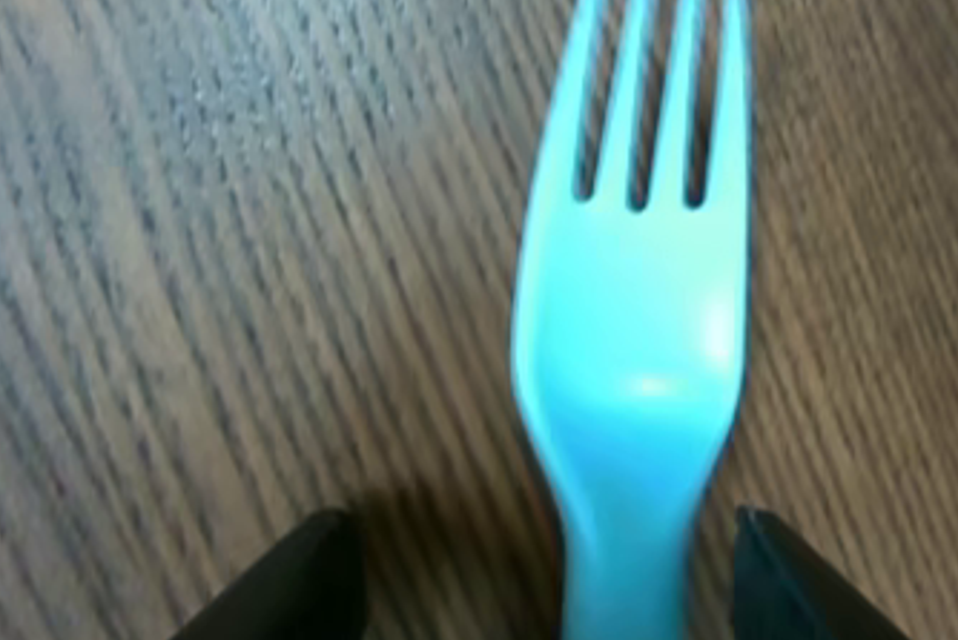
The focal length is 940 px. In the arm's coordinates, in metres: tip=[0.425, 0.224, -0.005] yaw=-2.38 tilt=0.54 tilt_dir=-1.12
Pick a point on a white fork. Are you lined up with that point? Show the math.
White fork: pixel (629, 299)
Going straight down, the gripper lands at: (528, 530)
Offset right in the picture ≈ 0.010 m
Offset up in the picture ≈ 0.026 m
Picture right, in the arm's axes = (cos(yaw), sin(yaw)) = (cos(-2.38), sin(-2.38)) = (-0.724, -0.690)
Picture up, in the arm's axes = (-sin(yaw), cos(yaw)) = (0.690, -0.724)
Move = offset right * picture right + offset up * picture up = 0.010 * (-0.724, -0.690) + 0.026 * (0.690, -0.724) = (0.011, -0.026) m
Target = tip + move = (0.425, 0.224) + (0.011, -0.026) = (0.436, 0.198) m
Distance to move = sqrt(0.011^2 + (-0.026)^2) = 0.028 m
Lined up (within 0.02 m)? 0.028 >= 0.02, so no
